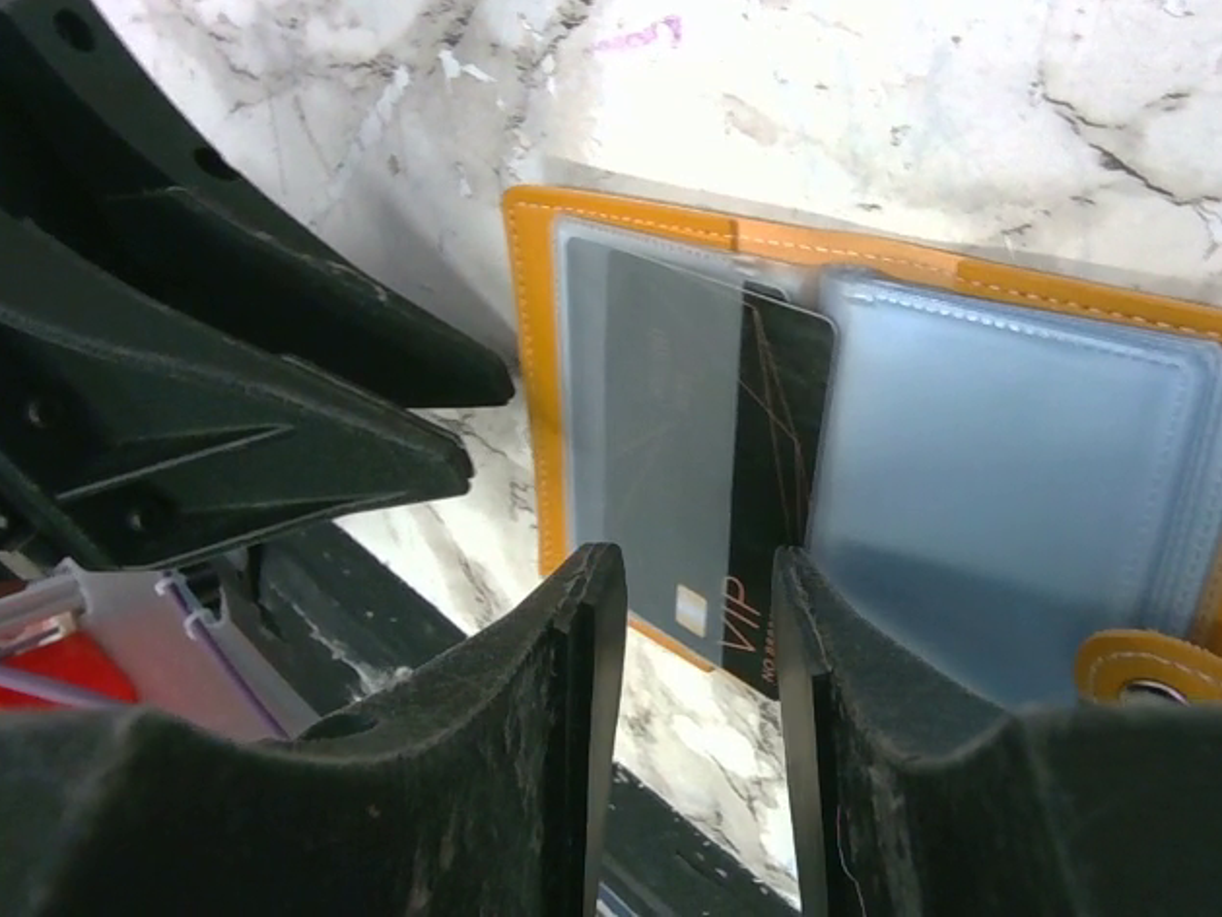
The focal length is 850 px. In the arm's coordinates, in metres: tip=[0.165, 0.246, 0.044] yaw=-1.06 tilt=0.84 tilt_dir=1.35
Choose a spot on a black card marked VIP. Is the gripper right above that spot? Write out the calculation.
Black card marked VIP: at (783, 471)
Going straight down, the gripper lands at: (771, 522)
Offset right in the picture ≈ 0.003 m
Offset up in the picture ≈ 0.011 m
Picture right, in the arm's axes = (cos(yaw), sin(yaw)) = (cos(-1.06), sin(-1.06)) = (0.489, -0.872)
Picture up, in the arm's axes = (-sin(yaw), cos(yaw)) = (0.872, 0.489)
Move = offset right · picture right + offset up · picture up = 0.003 · (0.489, -0.872) + 0.011 · (0.872, 0.489) = (0.011, 0.003) m
Goal = tip + move = (0.165, 0.246) + (0.011, 0.003) = (0.176, 0.249) m
Distance to move = √(0.011² + 0.003²) = 0.011 m
Lined up (within 0.02 m)? 0.011 < 0.02, so yes
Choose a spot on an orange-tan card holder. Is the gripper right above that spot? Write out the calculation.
Orange-tan card holder: at (1003, 490)
Going straight down, the gripper lands at: (771, 522)
Offset right in the picture ≈ 0.045 m
Offset up in the picture ≈ 0.018 m
Picture right, in the arm's axes = (cos(yaw), sin(yaw)) = (cos(-1.06), sin(-1.06)) = (0.489, -0.872)
Picture up, in the arm's axes = (-sin(yaw), cos(yaw)) = (0.872, 0.489)
Move = offset right · picture right + offset up · picture up = 0.045 · (0.489, -0.872) + 0.018 · (0.872, 0.489) = (0.038, -0.030) m
Goal = tip + move = (0.165, 0.246) + (0.038, -0.030) = (0.203, 0.216) m
Distance to move = √(0.038² + (-0.030)²) = 0.048 m
Lined up (within 0.02 m)? 0.048 ≥ 0.02, so no
